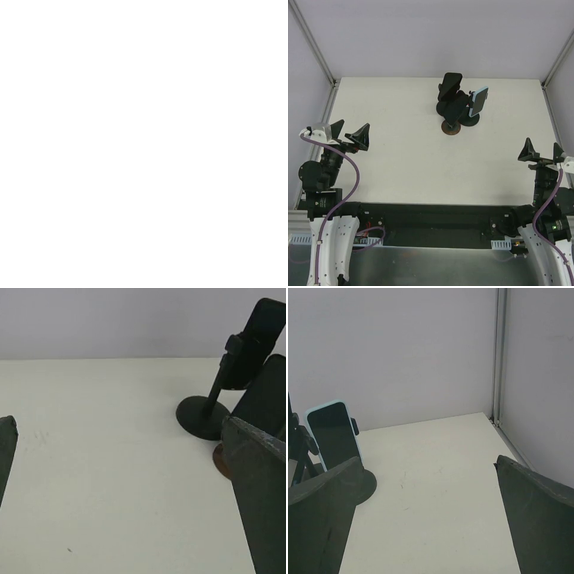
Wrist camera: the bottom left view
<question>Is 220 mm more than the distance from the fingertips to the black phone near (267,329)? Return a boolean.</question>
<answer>false</answer>
